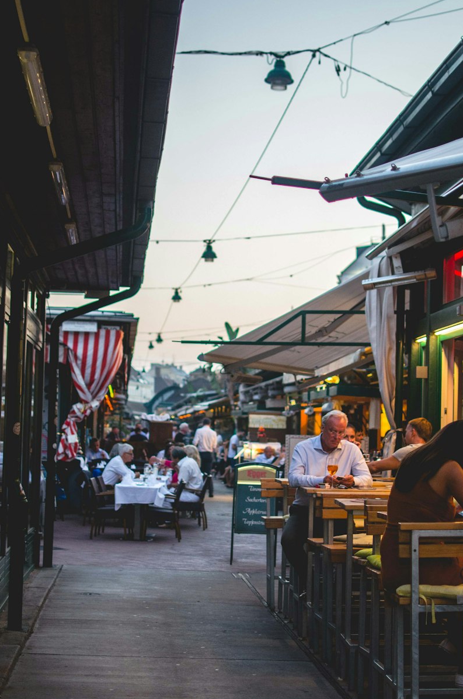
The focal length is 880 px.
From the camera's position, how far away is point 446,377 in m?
9.00

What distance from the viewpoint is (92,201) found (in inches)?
291

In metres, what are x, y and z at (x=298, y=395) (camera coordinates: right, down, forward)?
(1.78, 1.24, 23.54)

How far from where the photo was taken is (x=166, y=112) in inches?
214

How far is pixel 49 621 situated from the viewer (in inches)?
291

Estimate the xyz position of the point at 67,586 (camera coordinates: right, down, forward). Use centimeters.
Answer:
(-170, 246, 911)

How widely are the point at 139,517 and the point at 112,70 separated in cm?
991

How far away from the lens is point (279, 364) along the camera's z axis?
15.0 metres

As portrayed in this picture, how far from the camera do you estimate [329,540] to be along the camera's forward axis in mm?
6308

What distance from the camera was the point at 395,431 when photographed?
10178 millimetres

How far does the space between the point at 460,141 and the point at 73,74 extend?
7.15ft

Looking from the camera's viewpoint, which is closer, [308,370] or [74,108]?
[74,108]

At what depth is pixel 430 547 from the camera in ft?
14.7

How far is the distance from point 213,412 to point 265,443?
73.0 feet

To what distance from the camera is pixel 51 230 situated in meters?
8.63

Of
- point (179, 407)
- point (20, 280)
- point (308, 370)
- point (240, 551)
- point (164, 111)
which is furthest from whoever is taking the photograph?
point (179, 407)

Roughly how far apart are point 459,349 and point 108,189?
4010 mm

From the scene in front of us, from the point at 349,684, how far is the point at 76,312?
584 centimetres

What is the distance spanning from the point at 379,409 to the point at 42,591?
7.91m

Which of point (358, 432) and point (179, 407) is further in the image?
point (179, 407)

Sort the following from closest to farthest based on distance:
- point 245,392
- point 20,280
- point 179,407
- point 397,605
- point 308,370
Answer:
point 397,605, point 20,280, point 308,370, point 245,392, point 179,407

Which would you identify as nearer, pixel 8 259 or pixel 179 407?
pixel 8 259

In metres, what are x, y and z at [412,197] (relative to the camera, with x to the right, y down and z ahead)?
(1.47, -1.23, 7.18)
